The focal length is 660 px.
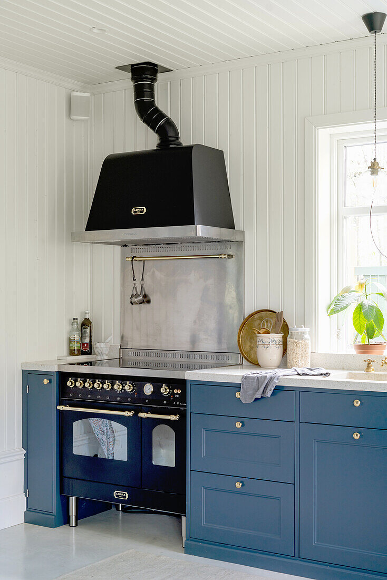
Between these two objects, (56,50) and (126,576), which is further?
(56,50)

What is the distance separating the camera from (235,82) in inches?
152

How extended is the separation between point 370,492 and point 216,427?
2.57ft

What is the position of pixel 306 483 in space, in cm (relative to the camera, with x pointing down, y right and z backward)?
(88, 51, -297)

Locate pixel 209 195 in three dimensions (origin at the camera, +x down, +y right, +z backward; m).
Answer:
(-0.52, 0.09, -3.61)

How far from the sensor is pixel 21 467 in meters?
3.87

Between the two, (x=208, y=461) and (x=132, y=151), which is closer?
(x=208, y=461)

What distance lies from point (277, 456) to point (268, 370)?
488 mm

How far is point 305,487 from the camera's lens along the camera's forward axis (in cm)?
298

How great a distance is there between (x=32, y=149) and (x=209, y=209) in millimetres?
1246

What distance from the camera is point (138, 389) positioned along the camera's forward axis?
3498 millimetres

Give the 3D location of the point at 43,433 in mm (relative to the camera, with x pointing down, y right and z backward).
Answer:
(827, -867, -3789)

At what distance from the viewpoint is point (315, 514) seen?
9.67ft

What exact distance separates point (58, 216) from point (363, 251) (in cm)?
192

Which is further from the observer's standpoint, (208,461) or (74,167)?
(74,167)

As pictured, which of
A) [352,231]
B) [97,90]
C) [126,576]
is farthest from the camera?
[97,90]

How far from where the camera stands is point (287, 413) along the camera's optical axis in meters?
3.03

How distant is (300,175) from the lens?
365 cm

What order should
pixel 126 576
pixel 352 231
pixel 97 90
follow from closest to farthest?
pixel 126 576
pixel 352 231
pixel 97 90

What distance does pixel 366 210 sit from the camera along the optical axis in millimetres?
3656

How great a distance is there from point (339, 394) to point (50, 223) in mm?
2196

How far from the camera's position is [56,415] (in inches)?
148

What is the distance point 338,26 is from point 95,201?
1647 mm
